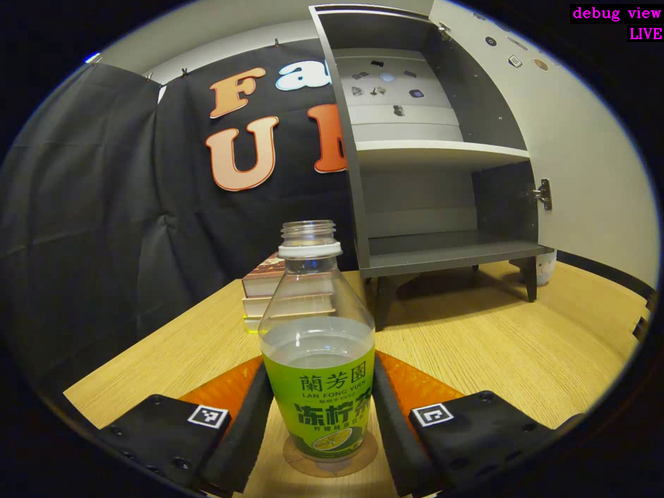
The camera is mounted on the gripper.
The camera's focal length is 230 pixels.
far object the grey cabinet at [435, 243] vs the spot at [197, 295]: The spot at [197, 295]
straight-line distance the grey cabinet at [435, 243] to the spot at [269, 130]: 68.6 cm
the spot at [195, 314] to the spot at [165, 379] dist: 29.8 cm
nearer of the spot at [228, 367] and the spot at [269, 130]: The spot at [228, 367]
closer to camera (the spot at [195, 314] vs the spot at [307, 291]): The spot at [307, 291]
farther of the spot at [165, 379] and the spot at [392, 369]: The spot at [165, 379]
